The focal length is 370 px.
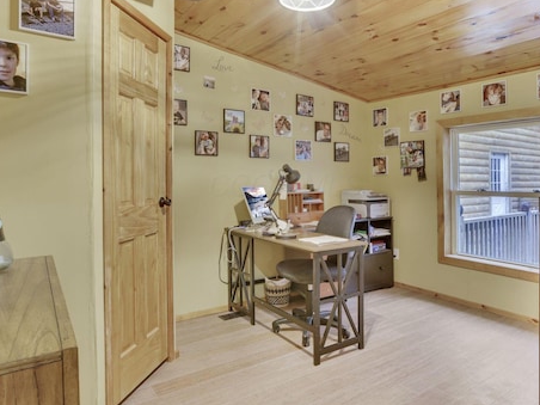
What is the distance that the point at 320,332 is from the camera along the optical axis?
8.71 feet

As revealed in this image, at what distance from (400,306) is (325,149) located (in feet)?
5.89

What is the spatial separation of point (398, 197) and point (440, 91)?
1.21 m

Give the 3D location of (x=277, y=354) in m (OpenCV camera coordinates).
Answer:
(0.06, 1.06, 2.66)

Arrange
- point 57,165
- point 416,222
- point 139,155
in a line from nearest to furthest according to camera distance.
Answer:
1. point 57,165
2. point 139,155
3. point 416,222

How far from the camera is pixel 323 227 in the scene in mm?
3224

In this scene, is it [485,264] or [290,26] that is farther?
[485,264]

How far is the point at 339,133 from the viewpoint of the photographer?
4231mm

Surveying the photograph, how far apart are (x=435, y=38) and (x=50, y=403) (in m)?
2.98

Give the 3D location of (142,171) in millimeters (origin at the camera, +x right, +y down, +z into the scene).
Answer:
(-761, -191, 2263)

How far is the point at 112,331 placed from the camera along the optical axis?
2.01m

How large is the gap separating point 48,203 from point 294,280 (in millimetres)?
1733

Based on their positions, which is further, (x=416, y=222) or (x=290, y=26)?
(x=416, y=222)

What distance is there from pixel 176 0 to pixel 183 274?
7.12ft

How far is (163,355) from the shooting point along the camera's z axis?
2.54 meters

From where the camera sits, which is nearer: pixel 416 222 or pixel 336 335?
pixel 336 335

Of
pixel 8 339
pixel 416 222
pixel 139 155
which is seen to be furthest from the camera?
pixel 416 222

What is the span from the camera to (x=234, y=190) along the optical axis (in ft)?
11.6

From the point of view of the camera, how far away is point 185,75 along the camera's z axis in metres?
3.22

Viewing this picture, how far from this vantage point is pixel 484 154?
11.5 feet

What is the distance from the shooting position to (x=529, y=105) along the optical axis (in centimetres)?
298

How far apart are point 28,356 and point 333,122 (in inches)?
154

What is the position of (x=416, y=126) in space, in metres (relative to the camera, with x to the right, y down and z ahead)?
(1.57, -0.82, 3.88)
